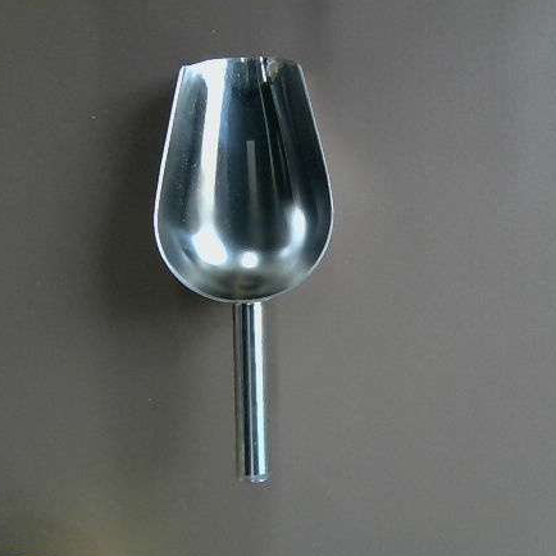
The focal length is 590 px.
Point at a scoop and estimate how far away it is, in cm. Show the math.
Pixel: (244, 204)
Edges: (243, 58), (243, 479)
Size in the image = 479 - 58 = 421 px
Real size ≈ 24.0 cm
Distance = focal length * real size / size in the image = 590 * 24.0 / 421 = 33.6 cm
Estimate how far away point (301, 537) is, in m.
0.368
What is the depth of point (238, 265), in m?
0.329
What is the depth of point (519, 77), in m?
0.352
